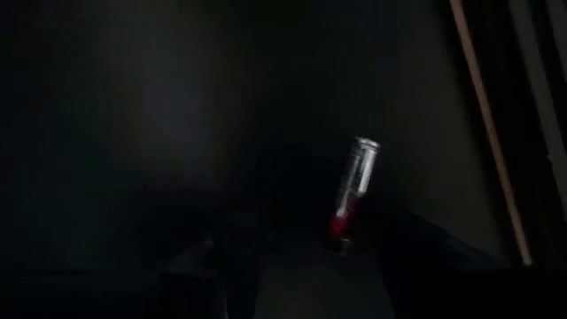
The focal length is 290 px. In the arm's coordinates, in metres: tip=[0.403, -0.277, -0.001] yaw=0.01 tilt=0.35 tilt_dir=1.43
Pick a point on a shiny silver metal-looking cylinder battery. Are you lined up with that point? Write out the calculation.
Shiny silver metal-looking cylinder battery: pixel (353, 188)
Spot straight below the gripper: (311, 206)
Gap right in the picture ≈ 0.015 m
Gap up in the picture ≈ 0.008 m
Picture right, in the arm's axes = (cos(yaw), sin(yaw)) = (cos(0.01), sin(0.01)) = (1.000, 0.010)
Picture up, in the arm's axes = (-sin(yaw), cos(yaw)) = (-0.010, 1.000)
Move = gap right × picture right + gap up × picture up = 0.015 × (1.000, 0.010) + 0.008 × (-0.010, 1.000) = (0.015, 0.008) m
New position = tip + move = (0.403, -0.277) + (0.015, 0.008) = (0.418, -0.269) m
Length of the move = √(0.015² + 0.008²) = 0.017 m
Lined up (within 0.02 m)? 0.017 < 0.02, so yes
